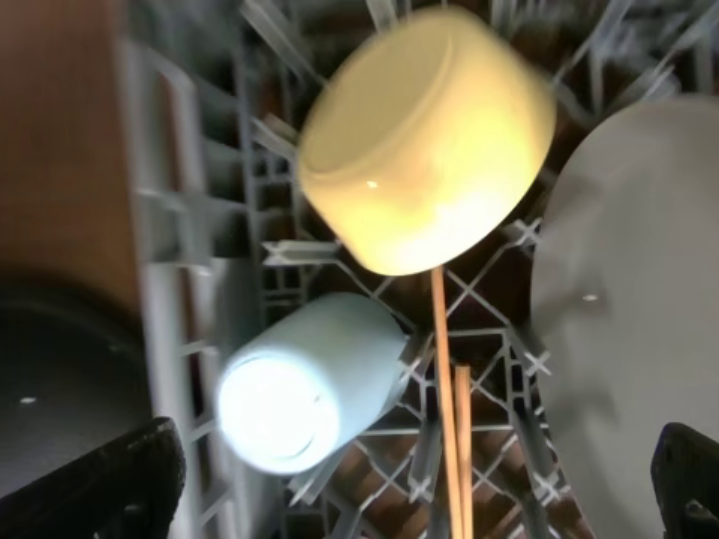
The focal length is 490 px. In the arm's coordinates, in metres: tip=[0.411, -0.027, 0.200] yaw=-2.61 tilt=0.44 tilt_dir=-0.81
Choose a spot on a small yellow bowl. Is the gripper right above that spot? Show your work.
Small yellow bowl: pixel (430, 126)
Spot straight below the gripper: (445, 333)
Error right in the picture: about -0.002 m
Error up in the picture: about 0.087 m
Picture right, in the arm's axes = (cos(yaw), sin(yaw)) = (cos(-2.61), sin(-2.61)) = (-0.862, -0.507)
Picture up, in the arm's axes = (-sin(yaw), cos(yaw)) = (0.507, -0.862)
Move = error right * picture right + error up * picture up = -0.002 * (-0.862, -0.507) + 0.087 * (0.507, -0.862) = (0.046, -0.074) m
Goal = tip + move = (0.411, -0.027) + (0.046, -0.074) = (0.457, -0.101) m
Distance to move = sqrt(0.046^2 + (-0.074)^2) = 0.087 m
Lined up (within 0.02 m)? 0.087 >= 0.02, so no
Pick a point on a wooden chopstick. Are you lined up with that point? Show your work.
Wooden chopstick: pixel (442, 364)
Spot straight below the gripper: (445, 333)
Error right in the picture: about -0.002 m
Error up in the picture: about -0.016 m
Picture right, in the arm's axes = (cos(yaw), sin(yaw)) = (cos(-2.61), sin(-2.61)) = (-0.862, -0.507)
Picture up, in the arm's axes = (-sin(yaw), cos(yaw)) = (0.507, -0.862)
Move = error right * picture right + error up * picture up = -0.002 * (-0.862, -0.507) + (-0.016) * (0.507, -0.862) = (-0.006, 0.015) m
Goal = tip + move = (0.411, -0.027) + (-0.006, 0.015) = (0.405, -0.012) m
Distance to move = sqrt((-0.006)^2 + 0.015^2) = 0.016 m
Lined up (within 0.02 m)? 0.016 < 0.02, so yes
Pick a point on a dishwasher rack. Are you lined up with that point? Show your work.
Dishwasher rack: pixel (226, 60)
Spot straight below the gripper: (445, 333)
Error right in the picture: about -0.130 m
Error up in the picture: about 0.159 m
Picture right, in the arm's axes = (cos(yaw), sin(yaw)) = (cos(-2.61), sin(-2.61)) = (-0.862, -0.507)
Picture up, in the arm's axes = (-sin(yaw), cos(yaw)) = (0.507, -0.862)
Move = error right * picture right + error up * picture up = -0.130 * (-0.862, -0.507) + 0.159 * (0.507, -0.862) = (0.193, -0.071) m
Goal = tip + move = (0.411, -0.027) + (0.193, -0.071) = (0.604, -0.098) m
Distance to move = sqrt(0.193^2 + (-0.071)^2) = 0.206 m
Lined up (within 0.02 m)? 0.206 >= 0.02, so no
